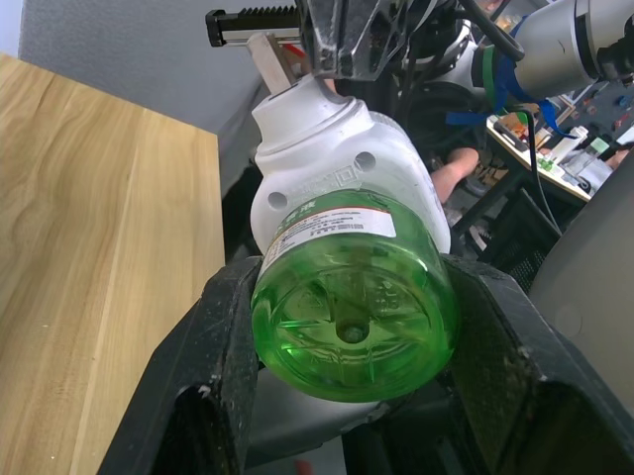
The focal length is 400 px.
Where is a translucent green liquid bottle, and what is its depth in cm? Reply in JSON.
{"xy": [355, 311], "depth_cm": 8.1}
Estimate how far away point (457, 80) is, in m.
0.29
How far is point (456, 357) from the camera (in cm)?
8.4
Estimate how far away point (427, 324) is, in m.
0.08
